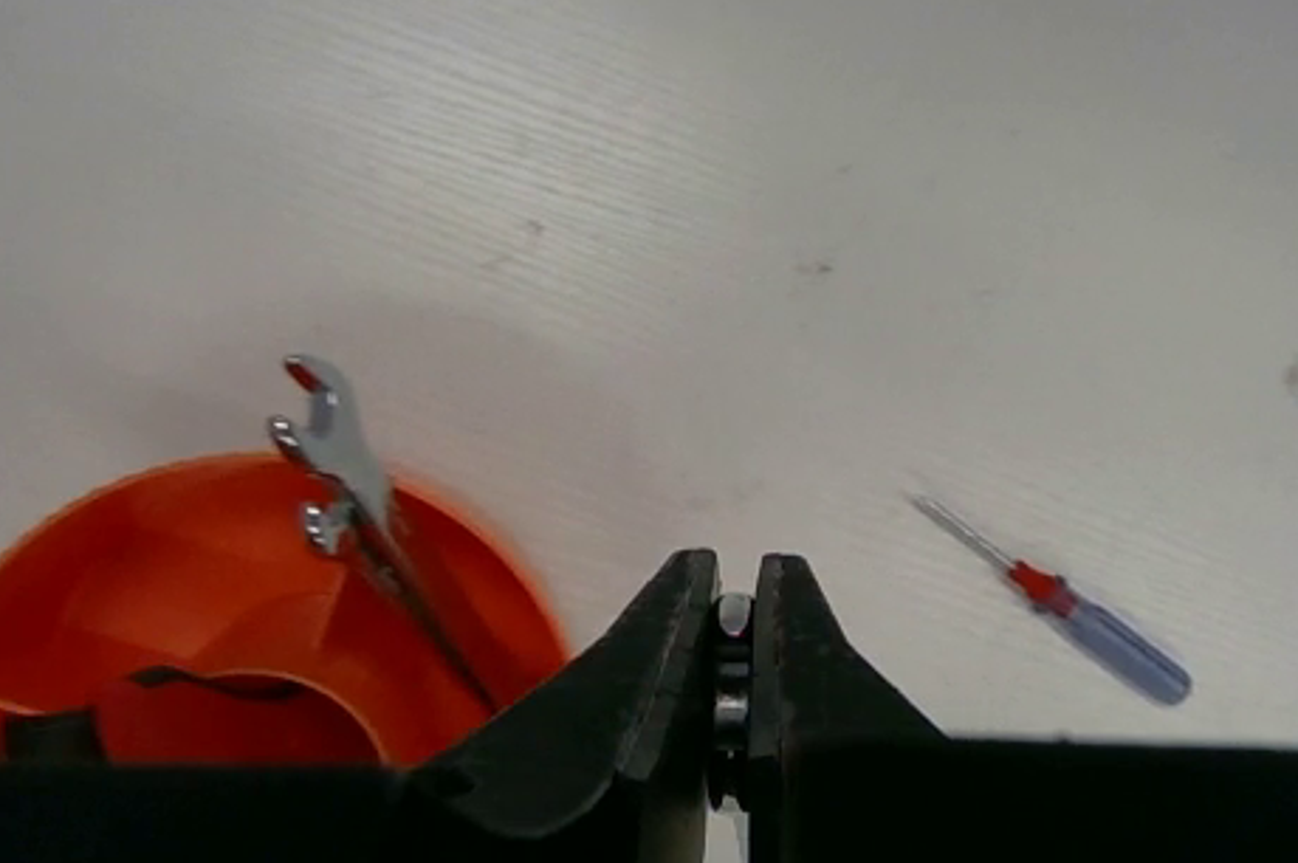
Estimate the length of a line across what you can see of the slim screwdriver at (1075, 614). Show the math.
Physical span ≈ 12.5 cm
Endpoints: (917, 496), (1184, 696)
Span in the image = √((1184 − 917)² + (696 − 496)²) = 334 px
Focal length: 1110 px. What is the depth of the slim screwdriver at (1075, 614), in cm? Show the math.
Depth = focal length × physical span / span in the image = 1110 × 12.5 / 334 = 41.5 cm
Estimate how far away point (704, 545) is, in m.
0.368
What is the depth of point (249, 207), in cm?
33.2
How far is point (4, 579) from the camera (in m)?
0.239
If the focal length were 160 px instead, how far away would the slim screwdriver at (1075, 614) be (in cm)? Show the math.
Depth = focal length × physical span / span in the image = 160 × 12.5 / 334 = 6.0 cm
